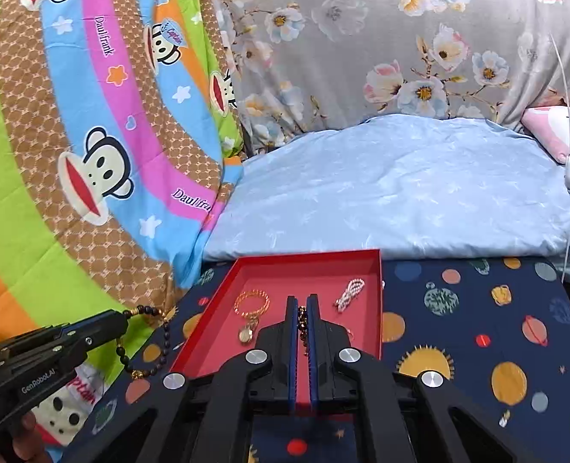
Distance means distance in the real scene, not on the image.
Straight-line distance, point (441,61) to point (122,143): 111 centimetres.
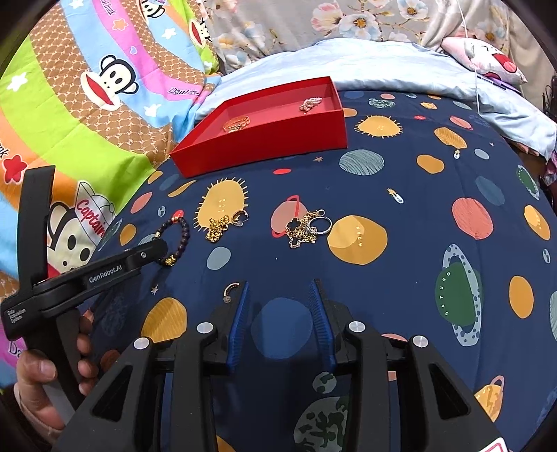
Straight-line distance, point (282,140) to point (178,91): 57 centimetres.
